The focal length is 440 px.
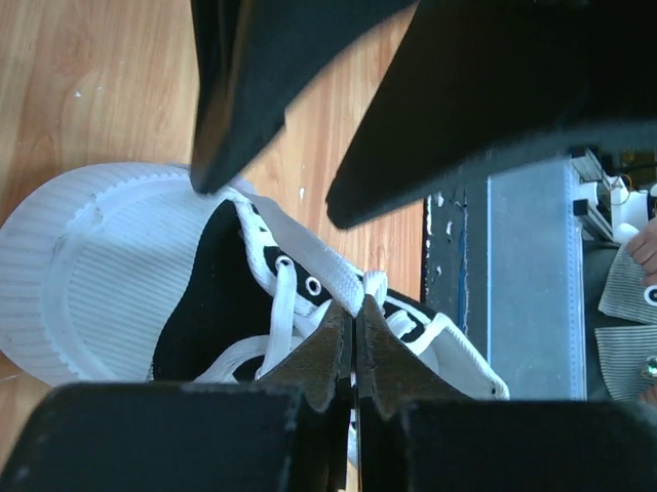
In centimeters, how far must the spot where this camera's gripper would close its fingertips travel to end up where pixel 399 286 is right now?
18.7

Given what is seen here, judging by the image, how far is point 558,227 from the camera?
2.242 ft

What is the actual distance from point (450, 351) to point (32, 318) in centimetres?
20.6

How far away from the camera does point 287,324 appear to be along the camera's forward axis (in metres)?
0.169

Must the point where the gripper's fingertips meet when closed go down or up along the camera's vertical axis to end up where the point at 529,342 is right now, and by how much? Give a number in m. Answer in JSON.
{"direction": "down", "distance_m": 0.102}

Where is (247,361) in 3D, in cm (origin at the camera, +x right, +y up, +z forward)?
(-2.8, -4.1, 16.0)

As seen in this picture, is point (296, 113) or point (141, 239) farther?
point (296, 113)

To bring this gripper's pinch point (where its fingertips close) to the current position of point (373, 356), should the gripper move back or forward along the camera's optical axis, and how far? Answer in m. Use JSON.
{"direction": "back", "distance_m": 0.057}

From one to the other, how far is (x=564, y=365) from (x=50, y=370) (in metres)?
0.690

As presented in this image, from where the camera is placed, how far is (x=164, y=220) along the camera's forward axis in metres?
0.154

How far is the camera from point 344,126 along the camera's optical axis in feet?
0.961

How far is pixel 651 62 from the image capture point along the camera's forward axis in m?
0.069

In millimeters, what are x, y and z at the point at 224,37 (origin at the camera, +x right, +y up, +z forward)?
(-22, 44, 96)

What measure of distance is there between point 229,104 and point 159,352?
0.091m

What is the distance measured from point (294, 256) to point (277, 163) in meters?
0.132

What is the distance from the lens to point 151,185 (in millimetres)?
154

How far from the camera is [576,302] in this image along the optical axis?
0.735 meters

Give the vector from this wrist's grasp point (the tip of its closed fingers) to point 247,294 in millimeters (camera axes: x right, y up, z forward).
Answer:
(-40, 0, 23)

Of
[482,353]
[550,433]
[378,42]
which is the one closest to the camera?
[550,433]

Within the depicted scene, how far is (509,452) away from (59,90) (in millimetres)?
192

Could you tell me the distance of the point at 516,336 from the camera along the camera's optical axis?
19.73 inches

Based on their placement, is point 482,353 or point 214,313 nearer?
point 214,313

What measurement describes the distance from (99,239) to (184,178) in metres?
0.040

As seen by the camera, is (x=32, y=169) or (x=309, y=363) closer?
(x=309, y=363)

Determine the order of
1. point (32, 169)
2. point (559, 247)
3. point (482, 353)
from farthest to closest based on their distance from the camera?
point (559, 247), point (482, 353), point (32, 169)

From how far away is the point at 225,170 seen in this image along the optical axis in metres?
0.110

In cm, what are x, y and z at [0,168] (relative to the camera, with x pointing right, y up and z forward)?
(-10.9, 2.6, 15.5)
